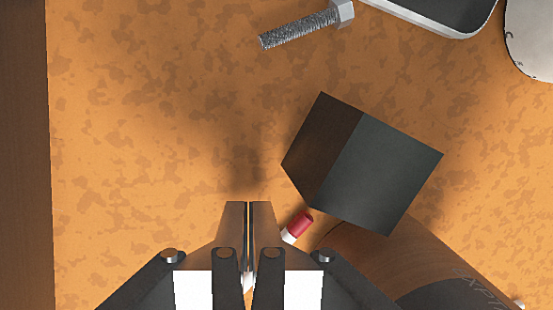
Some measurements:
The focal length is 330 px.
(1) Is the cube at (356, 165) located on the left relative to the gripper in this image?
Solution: No.
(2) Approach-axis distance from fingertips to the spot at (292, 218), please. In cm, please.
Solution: 1.8 centimeters from the fingertips.
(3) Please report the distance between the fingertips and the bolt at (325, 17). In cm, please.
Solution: About 8.0 centimeters straight-line.
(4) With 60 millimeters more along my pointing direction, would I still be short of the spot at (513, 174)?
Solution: No.
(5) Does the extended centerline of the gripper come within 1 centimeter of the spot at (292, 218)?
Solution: No.
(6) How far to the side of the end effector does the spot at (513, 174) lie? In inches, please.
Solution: 5.2 inches right.
